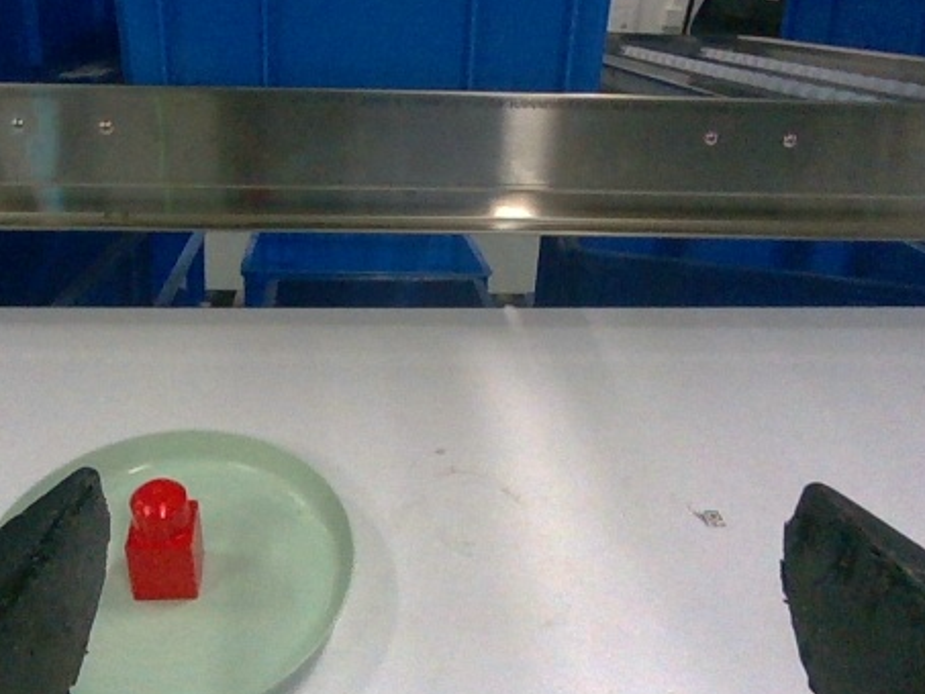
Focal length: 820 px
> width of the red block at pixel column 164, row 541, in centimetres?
3.4
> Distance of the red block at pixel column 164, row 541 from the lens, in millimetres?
378
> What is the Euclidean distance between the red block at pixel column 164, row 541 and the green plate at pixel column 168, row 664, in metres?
0.053
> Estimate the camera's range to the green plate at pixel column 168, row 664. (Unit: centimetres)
36.6
